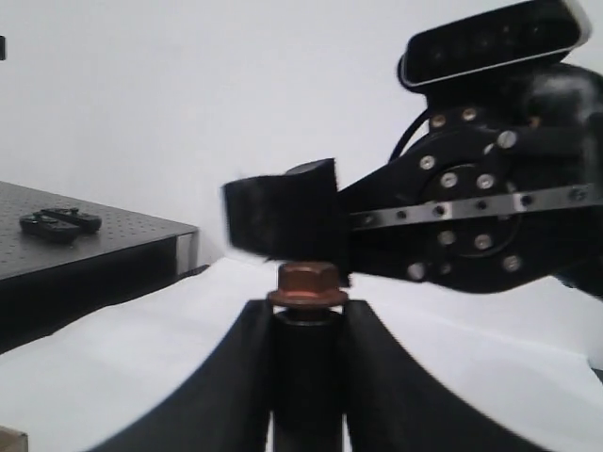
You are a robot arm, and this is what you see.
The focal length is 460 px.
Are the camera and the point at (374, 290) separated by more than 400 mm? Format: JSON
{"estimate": true}
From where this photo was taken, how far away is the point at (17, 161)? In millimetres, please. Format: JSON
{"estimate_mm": 1009}
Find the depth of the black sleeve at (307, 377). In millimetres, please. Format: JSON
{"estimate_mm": 102}
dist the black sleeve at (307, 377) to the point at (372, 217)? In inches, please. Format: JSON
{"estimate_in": 3.6}
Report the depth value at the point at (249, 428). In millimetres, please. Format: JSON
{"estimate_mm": 74}
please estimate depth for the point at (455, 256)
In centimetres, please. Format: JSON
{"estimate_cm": 17.6}
